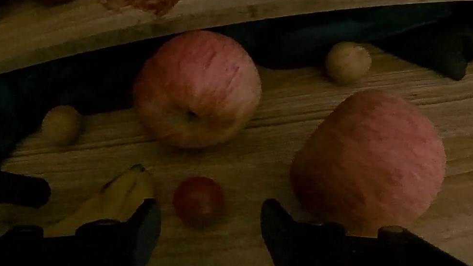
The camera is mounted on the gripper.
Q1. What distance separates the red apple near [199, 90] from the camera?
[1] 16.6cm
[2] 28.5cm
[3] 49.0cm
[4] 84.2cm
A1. [1] 16.6cm

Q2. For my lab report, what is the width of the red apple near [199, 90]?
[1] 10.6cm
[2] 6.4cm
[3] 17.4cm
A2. [2] 6.4cm

